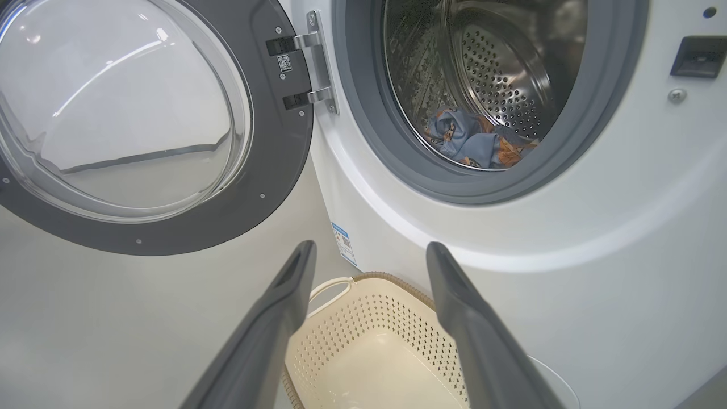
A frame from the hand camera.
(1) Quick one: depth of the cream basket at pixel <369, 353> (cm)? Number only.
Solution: 55.5
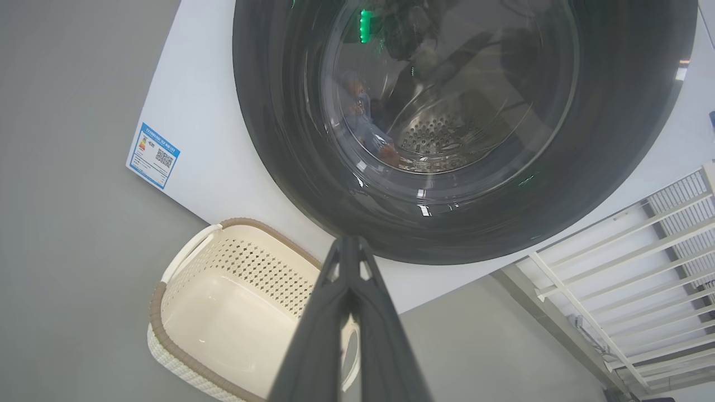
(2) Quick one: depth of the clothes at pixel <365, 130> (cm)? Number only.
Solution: 41.7
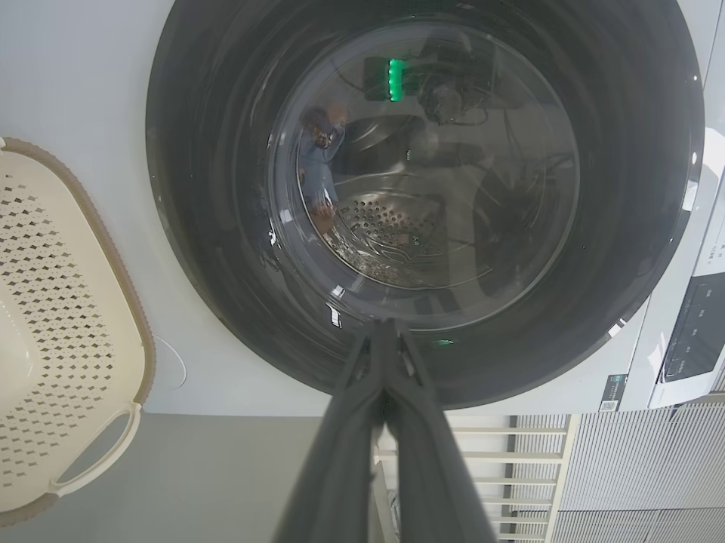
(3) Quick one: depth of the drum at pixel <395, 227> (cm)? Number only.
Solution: 42.9
